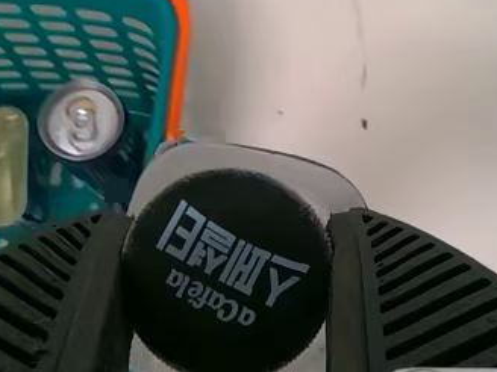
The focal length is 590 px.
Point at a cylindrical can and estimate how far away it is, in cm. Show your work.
Pixel: (87, 132)
Edge pixels: (70, 167), (124, 108)
Size in pixels = sqrt((124 - 70)**2 + (167 - 108)**2) = 80 px
Actual size ~ 5.1 cm
Depth = focal length * actual size / size in pixels = 590 * 5.1 / 80 = 37.6 cm
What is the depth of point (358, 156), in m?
0.390
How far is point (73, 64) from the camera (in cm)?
48.5
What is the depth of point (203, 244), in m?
0.109
